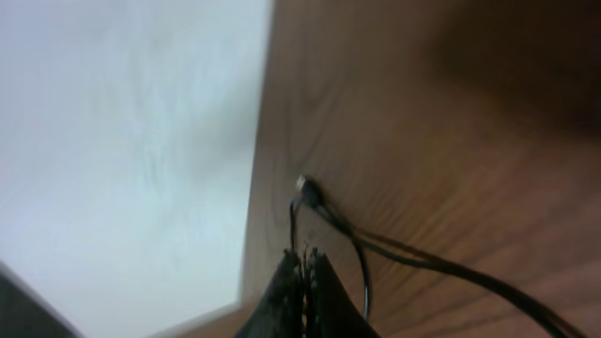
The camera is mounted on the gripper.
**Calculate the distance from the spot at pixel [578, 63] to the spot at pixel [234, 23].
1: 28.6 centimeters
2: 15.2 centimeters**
1

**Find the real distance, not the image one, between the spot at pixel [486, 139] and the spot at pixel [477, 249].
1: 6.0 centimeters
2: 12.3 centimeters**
1

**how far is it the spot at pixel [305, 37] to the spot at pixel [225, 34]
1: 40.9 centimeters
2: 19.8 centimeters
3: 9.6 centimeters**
3

